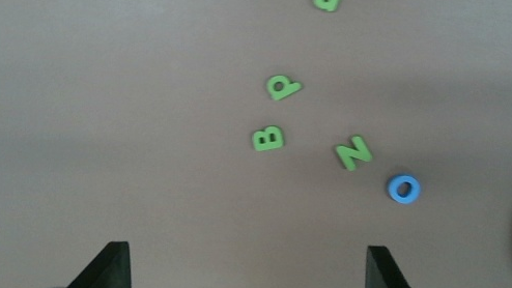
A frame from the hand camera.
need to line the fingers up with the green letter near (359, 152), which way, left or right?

Right

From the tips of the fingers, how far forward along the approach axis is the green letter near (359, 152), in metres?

0.277 m

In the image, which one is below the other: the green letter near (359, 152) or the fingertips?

The fingertips

